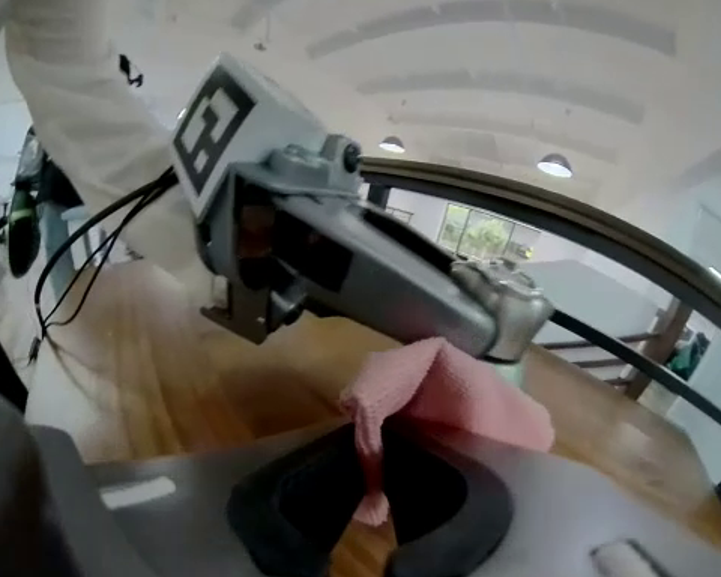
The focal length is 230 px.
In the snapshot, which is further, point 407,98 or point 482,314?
point 407,98

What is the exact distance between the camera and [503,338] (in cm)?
8.2

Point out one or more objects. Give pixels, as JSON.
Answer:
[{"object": "cloth", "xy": [443, 400]}]

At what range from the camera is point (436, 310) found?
8.1 centimetres

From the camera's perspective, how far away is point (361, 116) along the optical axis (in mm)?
5402

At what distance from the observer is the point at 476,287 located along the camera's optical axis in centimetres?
9.0

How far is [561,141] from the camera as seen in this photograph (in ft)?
11.375

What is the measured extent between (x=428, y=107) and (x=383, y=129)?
5.250ft

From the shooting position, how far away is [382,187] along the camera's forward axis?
67.9 cm

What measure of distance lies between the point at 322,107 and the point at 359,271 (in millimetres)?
6992

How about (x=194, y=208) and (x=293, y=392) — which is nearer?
(x=194, y=208)

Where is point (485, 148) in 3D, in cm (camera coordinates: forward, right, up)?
(517.8, 329.8, 383.7)

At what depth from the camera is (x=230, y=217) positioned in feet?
0.323

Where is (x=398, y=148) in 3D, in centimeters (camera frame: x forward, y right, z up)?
(454.0, 79.7, 305.9)

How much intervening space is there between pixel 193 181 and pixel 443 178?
0.569 metres

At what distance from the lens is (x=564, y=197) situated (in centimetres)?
36.7

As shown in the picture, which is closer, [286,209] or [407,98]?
[286,209]

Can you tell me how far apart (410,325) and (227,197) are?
99mm
